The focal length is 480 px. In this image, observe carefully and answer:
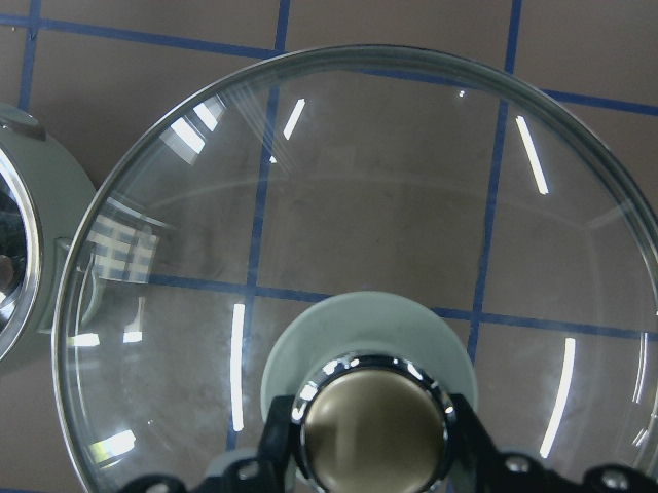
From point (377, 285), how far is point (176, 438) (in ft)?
0.860

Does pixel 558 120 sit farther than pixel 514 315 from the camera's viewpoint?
No

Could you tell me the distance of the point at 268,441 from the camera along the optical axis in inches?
4.95

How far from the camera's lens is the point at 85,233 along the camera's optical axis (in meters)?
0.198

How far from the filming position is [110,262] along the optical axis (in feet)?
0.682

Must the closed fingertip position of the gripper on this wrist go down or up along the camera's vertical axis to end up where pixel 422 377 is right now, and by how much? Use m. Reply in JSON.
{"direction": "up", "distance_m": 0.024}

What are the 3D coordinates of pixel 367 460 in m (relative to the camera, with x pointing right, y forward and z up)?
(0.008, 0.125, -0.057)

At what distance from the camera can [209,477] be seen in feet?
0.363

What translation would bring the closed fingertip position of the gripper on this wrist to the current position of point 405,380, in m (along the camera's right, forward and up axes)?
(0.008, -0.034, 0.024)

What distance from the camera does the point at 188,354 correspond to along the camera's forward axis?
23.1cm

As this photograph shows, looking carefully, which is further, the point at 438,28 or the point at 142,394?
the point at 438,28

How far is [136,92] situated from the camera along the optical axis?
1.531 feet

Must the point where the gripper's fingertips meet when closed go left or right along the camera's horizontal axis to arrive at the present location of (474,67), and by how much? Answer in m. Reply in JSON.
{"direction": "right", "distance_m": 0.044}

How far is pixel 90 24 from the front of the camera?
0.462m

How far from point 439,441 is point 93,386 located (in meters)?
0.151

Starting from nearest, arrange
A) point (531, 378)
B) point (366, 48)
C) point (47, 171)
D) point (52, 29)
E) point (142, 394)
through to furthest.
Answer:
point (366, 48), point (142, 394), point (47, 171), point (531, 378), point (52, 29)

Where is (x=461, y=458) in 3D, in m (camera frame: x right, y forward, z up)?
(0.035, 0.133, -0.061)

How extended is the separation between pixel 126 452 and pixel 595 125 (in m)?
0.507

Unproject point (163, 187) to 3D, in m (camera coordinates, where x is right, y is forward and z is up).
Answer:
(-0.076, 0.212, 0.025)

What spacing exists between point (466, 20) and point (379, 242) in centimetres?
24.6

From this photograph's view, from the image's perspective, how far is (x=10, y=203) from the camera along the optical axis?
427 mm

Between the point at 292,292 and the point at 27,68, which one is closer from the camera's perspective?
the point at 292,292

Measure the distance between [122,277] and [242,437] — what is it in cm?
9.5

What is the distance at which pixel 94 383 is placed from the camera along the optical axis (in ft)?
0.662

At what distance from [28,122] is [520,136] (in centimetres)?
37.9

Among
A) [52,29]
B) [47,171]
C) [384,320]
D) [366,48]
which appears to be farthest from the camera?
[52,29]

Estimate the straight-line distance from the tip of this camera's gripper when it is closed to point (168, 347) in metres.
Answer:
0.112
